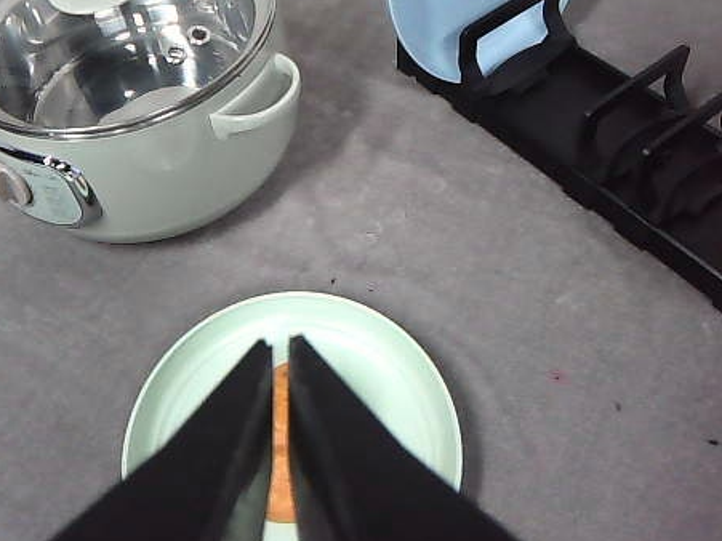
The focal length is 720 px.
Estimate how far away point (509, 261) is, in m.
0.512
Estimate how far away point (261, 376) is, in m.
0.109
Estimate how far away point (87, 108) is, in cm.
61.7
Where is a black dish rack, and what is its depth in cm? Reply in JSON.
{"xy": [621, 141], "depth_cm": 53.4}
